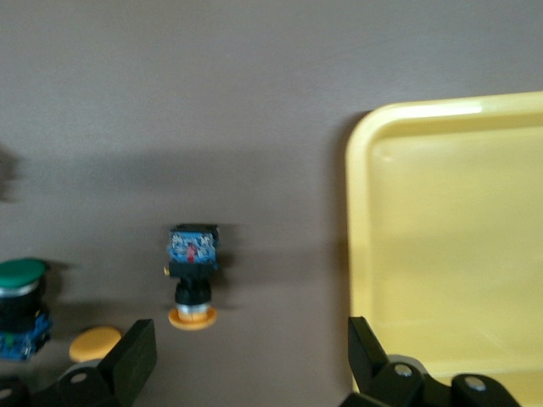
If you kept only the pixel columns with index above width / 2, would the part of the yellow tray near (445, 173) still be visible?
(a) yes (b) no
(a) yes
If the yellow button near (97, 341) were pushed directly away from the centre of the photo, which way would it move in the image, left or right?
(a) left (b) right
(a) left
